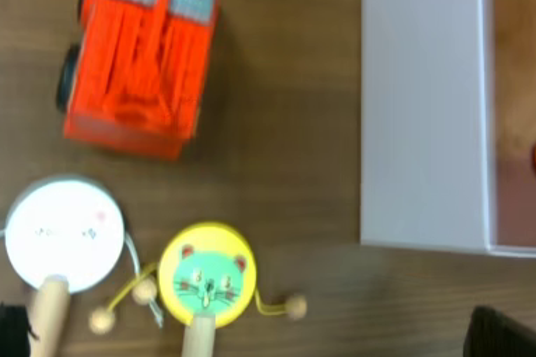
Query: A stop to keep the orange-red toy vehicle from being dragged toward the gripper should go on which side of the orange-red toy vehicle, left or right, in the camera's view?
A. right
B. left
Result: A
Query: With x counting up from the image's left edge, would assigning the orange-red toy vehicle's x to the brown plush by mistake give an x that is too small or too large?
A. too small
B. too large
Result: A
Query: A crop window starts centred on the image; to bring it closer to the brown plush, should it slide right or left?
A. left
B. right
Result: B
